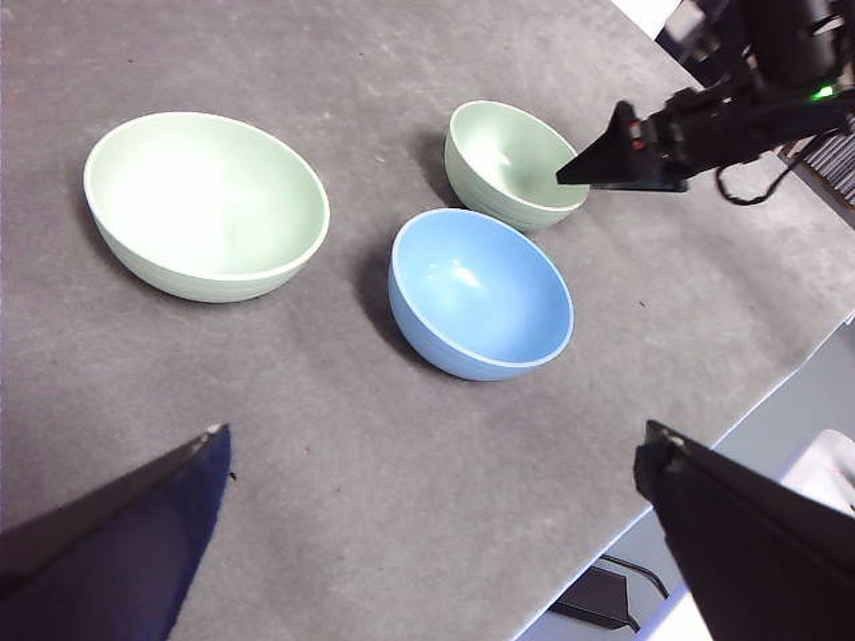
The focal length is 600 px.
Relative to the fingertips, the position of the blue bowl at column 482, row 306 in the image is higher.
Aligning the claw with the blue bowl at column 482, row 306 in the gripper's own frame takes 3.5 cm right and 8.1 cm down.
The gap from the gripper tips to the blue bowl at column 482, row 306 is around 33.8 cm.
